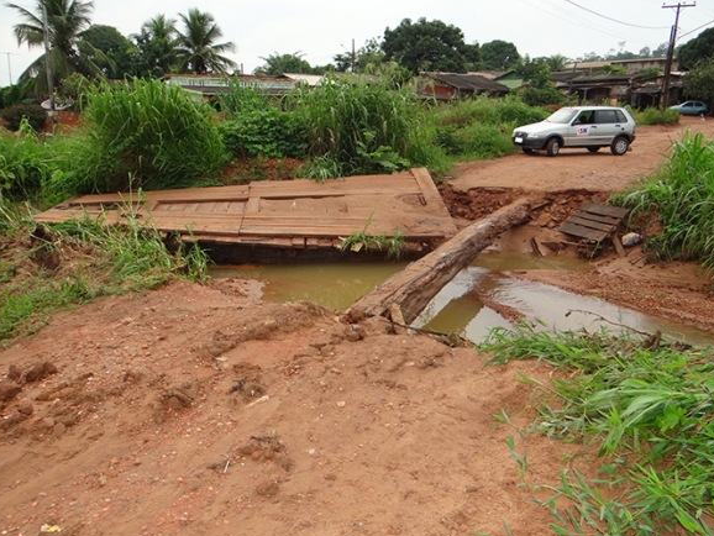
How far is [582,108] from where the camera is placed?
13532 millimetres

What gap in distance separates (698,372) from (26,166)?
30.9 ft

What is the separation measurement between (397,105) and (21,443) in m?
8.25

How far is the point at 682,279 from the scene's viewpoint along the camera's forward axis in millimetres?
6613

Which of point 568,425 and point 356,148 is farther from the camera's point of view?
point 356,148

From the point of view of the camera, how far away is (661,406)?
6.71ft

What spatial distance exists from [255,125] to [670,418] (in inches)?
344

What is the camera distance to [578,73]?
40.8 metres

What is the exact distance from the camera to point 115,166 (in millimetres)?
8140

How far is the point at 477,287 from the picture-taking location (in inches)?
273

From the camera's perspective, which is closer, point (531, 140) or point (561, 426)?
point (561, 426)

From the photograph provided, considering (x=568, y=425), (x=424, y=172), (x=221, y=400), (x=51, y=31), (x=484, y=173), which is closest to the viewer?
(x=568, y=425)

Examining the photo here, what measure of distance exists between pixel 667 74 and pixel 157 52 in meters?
28.9

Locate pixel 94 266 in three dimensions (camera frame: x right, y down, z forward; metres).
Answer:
(-2.75, -0.02, 5.44)

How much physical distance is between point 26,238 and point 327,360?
4.75 metres

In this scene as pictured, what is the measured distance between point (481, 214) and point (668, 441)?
26.1 feet

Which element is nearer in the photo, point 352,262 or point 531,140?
point 352,262

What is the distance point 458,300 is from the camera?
648 cm

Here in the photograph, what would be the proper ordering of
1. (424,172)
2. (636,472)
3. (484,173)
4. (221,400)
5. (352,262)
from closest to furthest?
(636,472), (221,400), (352,262), (424,172), (484,173)

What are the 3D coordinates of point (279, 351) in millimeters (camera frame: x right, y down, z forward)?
(-518, 561, 3486)

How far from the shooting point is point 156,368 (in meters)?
3.27

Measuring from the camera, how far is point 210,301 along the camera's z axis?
474 centimetres

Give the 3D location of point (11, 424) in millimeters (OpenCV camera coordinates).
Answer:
(-1854, 840, 2794)
